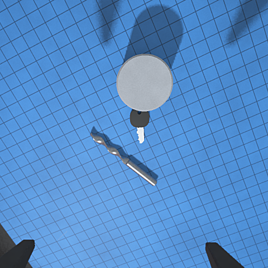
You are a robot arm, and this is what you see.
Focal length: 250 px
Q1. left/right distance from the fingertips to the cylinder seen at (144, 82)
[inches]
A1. Roughly 0.7 inches right for the cylinder seen at (144, 82).

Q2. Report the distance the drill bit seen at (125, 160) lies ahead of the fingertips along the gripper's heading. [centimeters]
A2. Looks like 13.4 centimeters.

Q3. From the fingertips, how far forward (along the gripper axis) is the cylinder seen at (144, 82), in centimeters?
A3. Around 8.6 centimeters to go.

